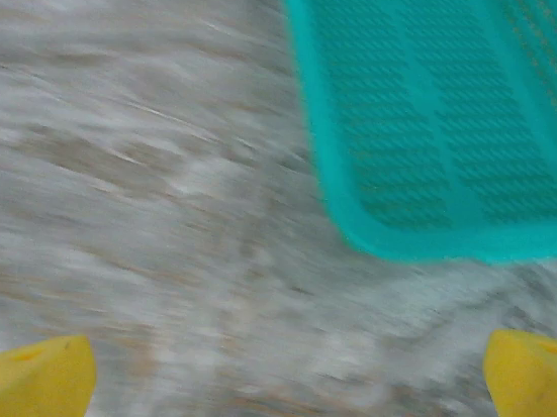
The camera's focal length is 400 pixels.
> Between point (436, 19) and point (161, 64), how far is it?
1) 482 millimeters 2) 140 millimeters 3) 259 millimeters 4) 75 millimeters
3)
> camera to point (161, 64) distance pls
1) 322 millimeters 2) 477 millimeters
1)
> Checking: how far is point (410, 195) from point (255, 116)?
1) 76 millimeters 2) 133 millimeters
2)
